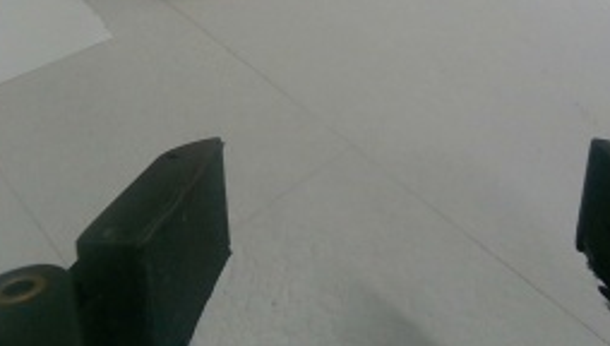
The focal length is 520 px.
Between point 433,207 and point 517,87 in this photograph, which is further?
point 517,87

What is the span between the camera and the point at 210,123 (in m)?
0.186

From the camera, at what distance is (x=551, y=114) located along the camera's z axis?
19.6 cm

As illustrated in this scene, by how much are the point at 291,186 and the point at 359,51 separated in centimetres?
7.7

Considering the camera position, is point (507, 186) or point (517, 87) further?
point (517, 87)

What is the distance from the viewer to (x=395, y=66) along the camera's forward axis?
211mm

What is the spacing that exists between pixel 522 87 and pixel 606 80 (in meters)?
0.041

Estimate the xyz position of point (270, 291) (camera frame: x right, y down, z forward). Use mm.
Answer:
(-9, 32, 146)

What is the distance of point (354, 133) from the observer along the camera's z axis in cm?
18.6

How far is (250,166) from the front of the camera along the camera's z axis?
0.174 metres

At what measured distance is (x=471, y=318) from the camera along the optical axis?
5.56 inches

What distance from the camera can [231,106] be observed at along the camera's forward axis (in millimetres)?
192

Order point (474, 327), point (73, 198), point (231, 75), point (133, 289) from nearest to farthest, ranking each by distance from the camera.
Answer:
point (133, 289)
point (474, 327)
point (73, 198)
point (231, 75)

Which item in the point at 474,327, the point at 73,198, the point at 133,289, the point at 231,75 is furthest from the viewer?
the point at 231,75

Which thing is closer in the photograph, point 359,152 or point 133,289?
point 133,289

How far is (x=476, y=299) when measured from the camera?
14.5 cm

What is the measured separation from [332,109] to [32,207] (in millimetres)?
101

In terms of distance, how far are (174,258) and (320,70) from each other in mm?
142

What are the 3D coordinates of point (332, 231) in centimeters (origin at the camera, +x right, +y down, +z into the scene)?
(0.9, 1.8, 15.8)

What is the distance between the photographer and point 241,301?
5.66 inches

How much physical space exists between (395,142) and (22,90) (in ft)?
0.439

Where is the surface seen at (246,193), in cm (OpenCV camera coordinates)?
(-1.8, 0.6, 16.7)

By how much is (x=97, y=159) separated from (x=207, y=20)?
8.4 cm
